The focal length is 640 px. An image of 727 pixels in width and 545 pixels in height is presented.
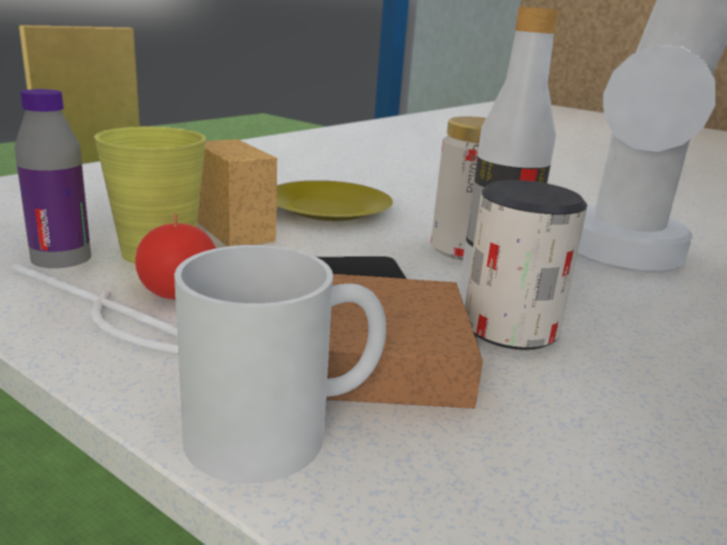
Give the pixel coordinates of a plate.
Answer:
(331, 199)

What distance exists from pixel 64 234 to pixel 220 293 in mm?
256

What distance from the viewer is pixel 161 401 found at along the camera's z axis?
0.377m

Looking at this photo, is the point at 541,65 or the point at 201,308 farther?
the point at 541,65

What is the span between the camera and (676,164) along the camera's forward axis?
61.7 centimetres

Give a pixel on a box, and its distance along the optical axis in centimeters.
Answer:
(414,344), 38.9 centimeters

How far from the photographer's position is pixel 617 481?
1.111 feet

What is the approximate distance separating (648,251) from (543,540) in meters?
0.402

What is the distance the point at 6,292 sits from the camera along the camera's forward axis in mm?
494

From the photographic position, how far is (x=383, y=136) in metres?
1.194

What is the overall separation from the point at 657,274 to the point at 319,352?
44.4cm

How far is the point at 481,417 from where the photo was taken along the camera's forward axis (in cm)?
38.4

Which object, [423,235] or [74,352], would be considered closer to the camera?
[74,352]

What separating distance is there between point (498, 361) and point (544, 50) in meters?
0.238

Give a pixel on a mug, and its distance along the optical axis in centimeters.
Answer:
[261, 358], 29.1 centimeters

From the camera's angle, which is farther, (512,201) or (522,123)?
(522,123)

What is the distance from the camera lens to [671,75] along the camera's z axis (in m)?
0.568

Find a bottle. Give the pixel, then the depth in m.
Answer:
(51, 183), 0.513 m

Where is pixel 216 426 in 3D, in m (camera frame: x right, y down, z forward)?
(-0.071, 0.074, 0.307)

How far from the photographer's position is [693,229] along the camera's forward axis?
779 millimetres

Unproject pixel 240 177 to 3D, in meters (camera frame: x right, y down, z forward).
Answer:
(-0.114, -0.088, 0.589)
